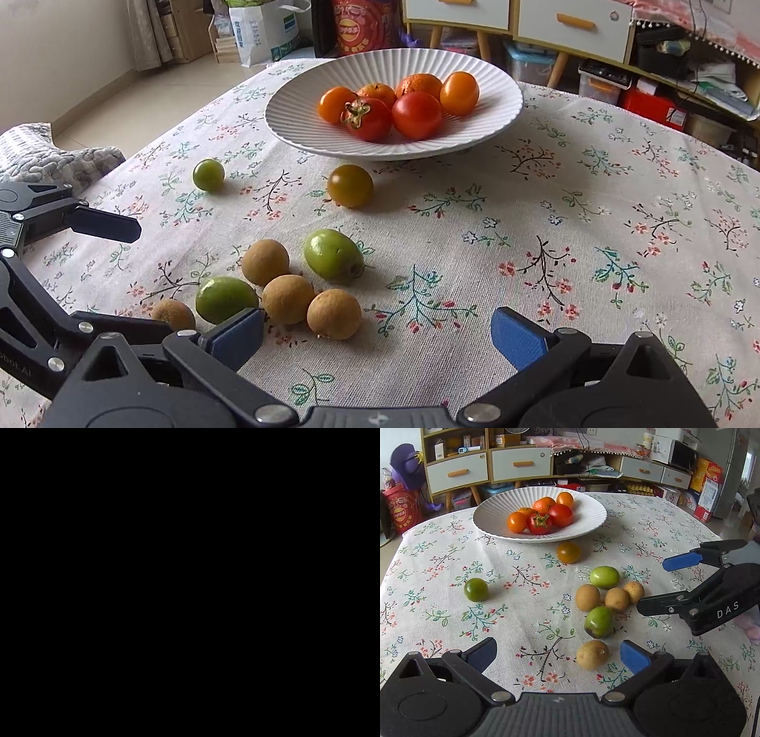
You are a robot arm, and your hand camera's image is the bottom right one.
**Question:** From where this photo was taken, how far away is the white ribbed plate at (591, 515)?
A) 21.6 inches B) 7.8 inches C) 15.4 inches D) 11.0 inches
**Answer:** D)

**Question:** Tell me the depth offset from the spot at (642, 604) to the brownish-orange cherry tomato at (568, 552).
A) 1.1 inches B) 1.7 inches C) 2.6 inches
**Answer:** C)

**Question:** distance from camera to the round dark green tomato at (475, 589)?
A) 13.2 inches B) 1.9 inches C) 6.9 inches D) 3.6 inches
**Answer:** C)

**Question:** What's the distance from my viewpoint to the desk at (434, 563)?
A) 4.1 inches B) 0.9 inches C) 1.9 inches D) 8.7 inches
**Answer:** D)

